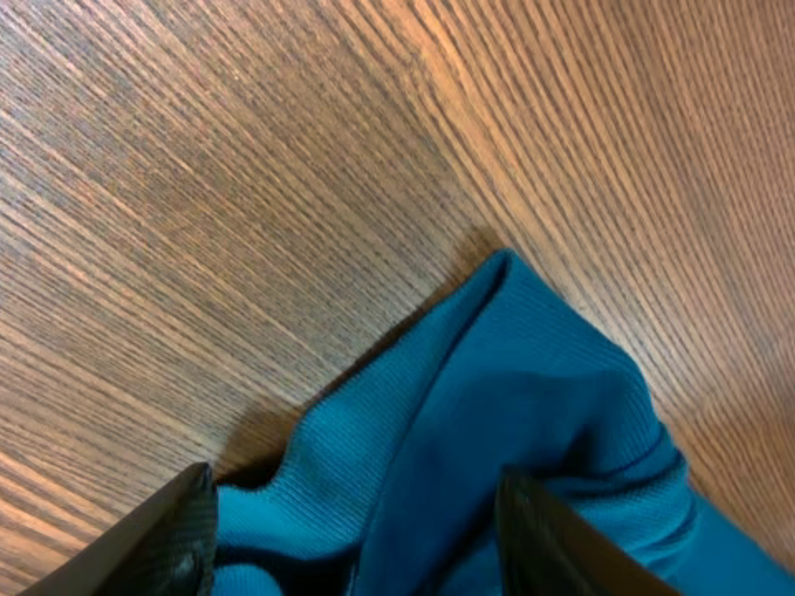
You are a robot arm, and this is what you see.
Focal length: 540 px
fingertips—the blue fabric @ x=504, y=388 distance?
1: 64 millimetres 2: 30 millimetres

1

